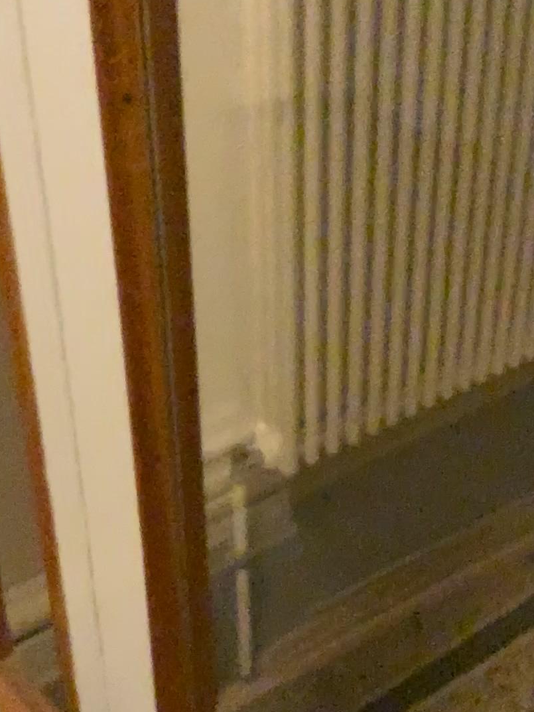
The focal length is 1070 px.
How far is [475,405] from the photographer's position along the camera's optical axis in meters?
2.15

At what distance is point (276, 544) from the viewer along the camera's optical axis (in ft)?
6.28

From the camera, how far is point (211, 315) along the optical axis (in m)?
1.70

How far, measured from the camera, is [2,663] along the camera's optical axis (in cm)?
133

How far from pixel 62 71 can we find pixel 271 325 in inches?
38.4

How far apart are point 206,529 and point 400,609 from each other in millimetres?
498

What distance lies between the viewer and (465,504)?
227 cm

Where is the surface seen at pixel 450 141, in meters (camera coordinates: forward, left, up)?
(1.71, -0.29, 0.34)

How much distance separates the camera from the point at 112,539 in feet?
2.82

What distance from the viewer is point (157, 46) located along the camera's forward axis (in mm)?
629

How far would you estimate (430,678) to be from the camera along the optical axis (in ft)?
6.27

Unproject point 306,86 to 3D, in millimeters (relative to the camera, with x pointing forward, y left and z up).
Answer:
(1486, -55, 373)

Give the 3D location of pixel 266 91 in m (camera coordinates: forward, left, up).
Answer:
(1.47, 0.00, 0.36)

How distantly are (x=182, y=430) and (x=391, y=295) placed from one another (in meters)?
1.04

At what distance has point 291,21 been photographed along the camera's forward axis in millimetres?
1432
